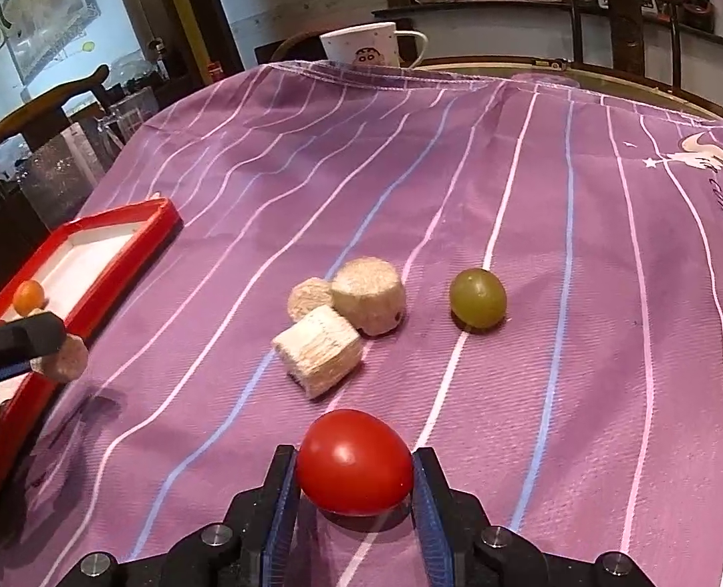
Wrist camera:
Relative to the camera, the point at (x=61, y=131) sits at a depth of 68.0 cm.
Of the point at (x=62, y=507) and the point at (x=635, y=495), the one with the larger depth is the point at (x=62, y=507).
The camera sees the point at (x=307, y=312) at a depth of 19.0 cm.
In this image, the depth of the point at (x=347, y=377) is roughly 17.4 cm.
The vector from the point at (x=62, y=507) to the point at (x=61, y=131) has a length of 88.2 cm.
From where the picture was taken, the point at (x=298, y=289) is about 19.7 cm away.
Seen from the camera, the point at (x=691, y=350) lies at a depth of 14.0 cm.
